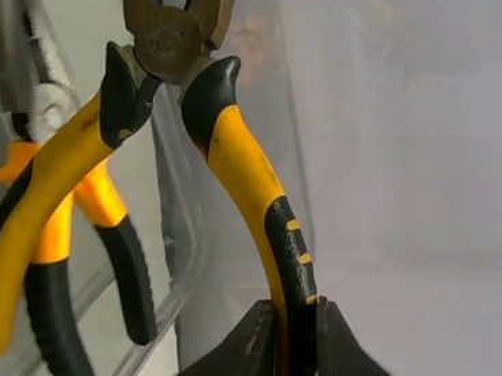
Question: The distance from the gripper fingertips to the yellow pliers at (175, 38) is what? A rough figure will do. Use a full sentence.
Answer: The yellow pliers at (175, 38) are located 77 mm from the end effector's fingertips.

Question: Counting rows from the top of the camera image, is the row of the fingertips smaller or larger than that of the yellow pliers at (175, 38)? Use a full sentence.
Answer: The row number is larger for the fingertips.

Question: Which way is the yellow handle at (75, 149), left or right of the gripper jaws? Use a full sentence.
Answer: The yellow handle at (75, 149) is positioned to the gripper's left.

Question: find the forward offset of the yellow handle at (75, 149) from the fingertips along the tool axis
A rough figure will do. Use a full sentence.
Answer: Measured along the approach axis, the fingertips are short of the yellow handle at (75, 149) by 30 mm.

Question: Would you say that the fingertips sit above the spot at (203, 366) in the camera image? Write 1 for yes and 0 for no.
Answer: 1.

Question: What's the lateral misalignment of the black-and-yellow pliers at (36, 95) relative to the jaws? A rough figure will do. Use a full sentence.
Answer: Relative to the jaws, the side-to-side position of the black-and-yellow pliers at (36, 95) is 76 mm left.

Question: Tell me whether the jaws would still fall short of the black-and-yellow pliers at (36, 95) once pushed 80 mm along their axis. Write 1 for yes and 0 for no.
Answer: 0

